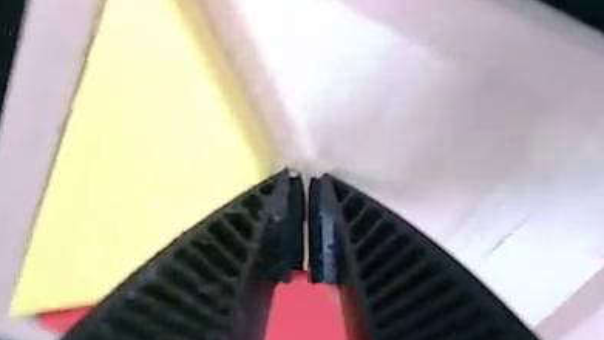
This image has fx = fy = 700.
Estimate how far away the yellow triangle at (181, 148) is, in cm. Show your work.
Real span ≈ 3.6 cm
Edge pixels: (69, 114), (268, 176)
Span in pixels = sqrt((268 - 69)^2 + (176 - 114)^2) = 208 px
Depth = focal length * real span / span in pixels = 700 * 3.6 / 208 = 12.1 cm
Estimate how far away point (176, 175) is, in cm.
12.9
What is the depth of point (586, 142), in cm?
12.5
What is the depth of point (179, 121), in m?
0.122
